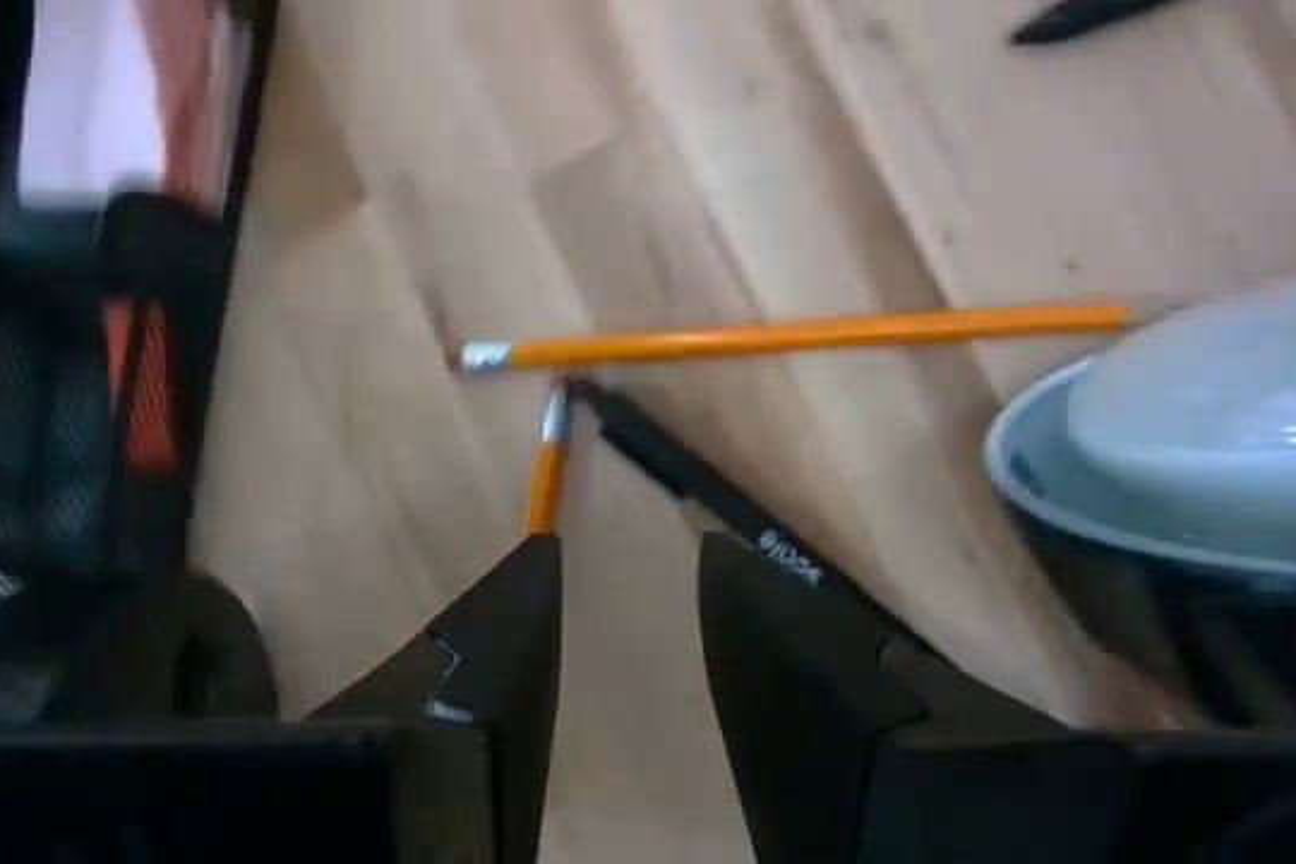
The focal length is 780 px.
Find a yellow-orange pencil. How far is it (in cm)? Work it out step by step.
Location: (956, 325)
Edge pixels: (452, 359), (1142, 313)
Apparent size = sqrt((1142 - 452)**2 + (359 - 313)**2) = 692 px
True size ~ 18.5 cm
Depth = focal length * true size / apparent size = 780 * 18.5 / 692 = 20.9 cm
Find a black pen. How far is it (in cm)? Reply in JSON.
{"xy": [678, 469], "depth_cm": 21.3}
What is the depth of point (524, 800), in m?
0.073
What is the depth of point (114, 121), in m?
0.237
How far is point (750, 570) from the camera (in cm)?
9.1
